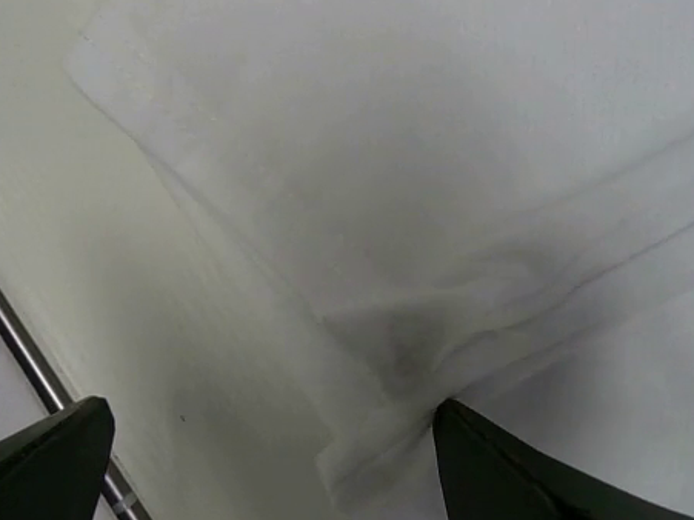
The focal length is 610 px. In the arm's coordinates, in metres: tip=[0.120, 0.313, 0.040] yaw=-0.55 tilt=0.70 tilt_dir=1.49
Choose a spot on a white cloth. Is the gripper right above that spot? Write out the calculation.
White cloth: pixel (490, 173)
Spot straight below the gripper: (305, 382)
Gap right in the picture ≈ 0.044 m
Gap up in the picture ≈ 0.058 m
Picture right, in the arm's axes = (cos(yaw), sin(yaw)) = (cos(-0.55), sin(-0.55)) = (0.853, -0.523)
Picture up, in the arm's axes = (-sin(yaw), cos(yaw)) = (0.523, 0.853)
Move = gap right × picture right + gap up × picture up = 0.044 × (0.853, -0.523) + 0.058 × (0.523, 0.853) = (0.068, 0.026) m
Target = tip + move = (0.120, 0.313) + (0.068, 0.026) = (0.188, 0.339) m
Distance to move = √(0.068² + 0.026²) = 0.073 m
Lined up (within 0.02 m)? 0.073 ≥ 0.02, so no
